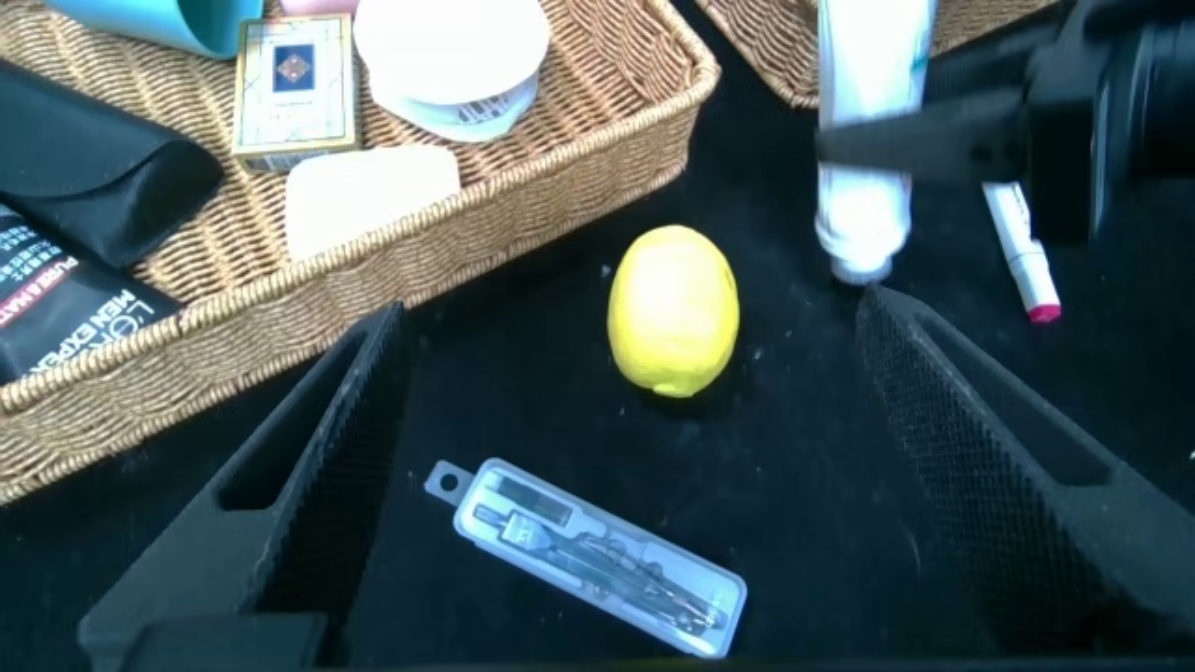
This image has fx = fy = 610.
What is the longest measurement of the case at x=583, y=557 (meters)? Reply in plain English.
At full length, the case at x=583, y=557 measures close to 0.126 metres.

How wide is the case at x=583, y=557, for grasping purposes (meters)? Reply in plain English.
To fit around the case at x=583, y=557, the fingers should spread 0.036 metres.

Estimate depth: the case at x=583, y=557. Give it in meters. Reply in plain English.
From the viewpoint of this photo, the case at x=583, y=557 is 0.255 metres away.

